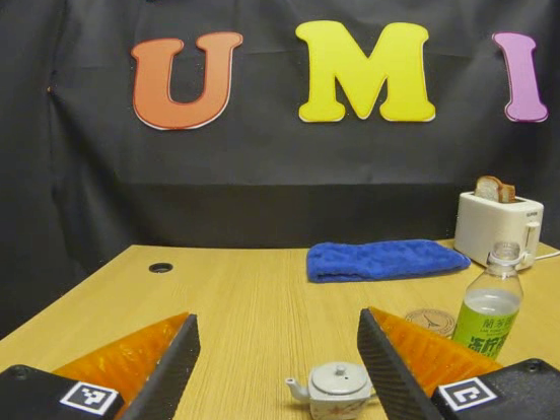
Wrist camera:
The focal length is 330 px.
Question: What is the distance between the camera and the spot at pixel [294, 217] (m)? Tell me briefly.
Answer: Looking through the camera, the spot at pixel [294, 217] is about 0.739 meters away.

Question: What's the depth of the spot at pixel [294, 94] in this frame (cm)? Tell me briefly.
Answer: The z-distance from the camera to the spot at pixel [294, 94] is 69.5 centimeters.

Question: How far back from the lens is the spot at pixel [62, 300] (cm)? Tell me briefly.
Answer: The spot at pixel [62, 300] sits 44.9 centimeters from the camera.

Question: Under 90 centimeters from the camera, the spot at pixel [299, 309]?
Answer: Yep

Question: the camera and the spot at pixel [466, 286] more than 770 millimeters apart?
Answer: Nope

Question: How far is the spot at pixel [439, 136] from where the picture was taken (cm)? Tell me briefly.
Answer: In camera coordinates, the spot at pixel [439, 136] has a depth of 67.9 centimeters.

